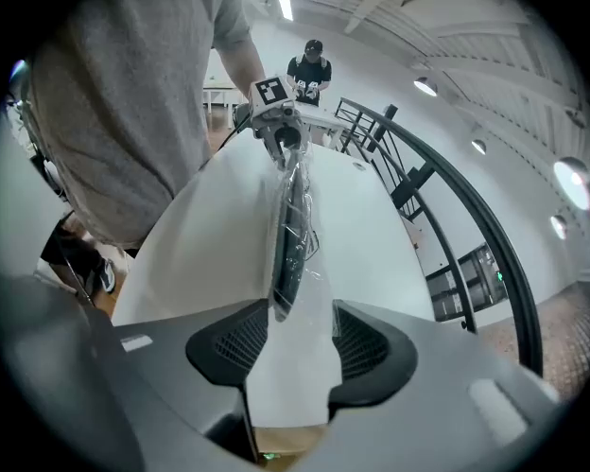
Tell me the distance from the viewpoint to pixel column 417, row 198.
(a) 42.0 cm
(b) 29.8 cm
(c) 59.1 cm
(c) 59.1 cm
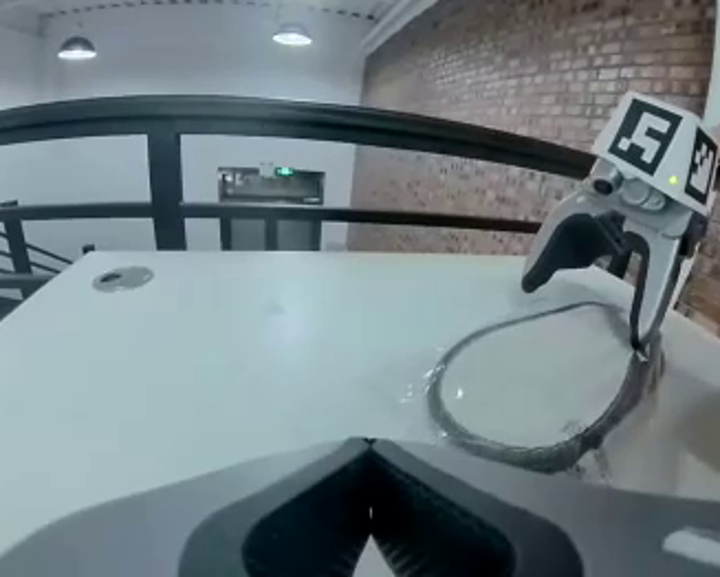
Tell me the distance from the viewpoint to pixel column 300, row 282.
(a) 21.6 cm
(b) 94.4 cm
(c) 57.7 cm
(d) 35.3 cm
(d) 35.3 cm
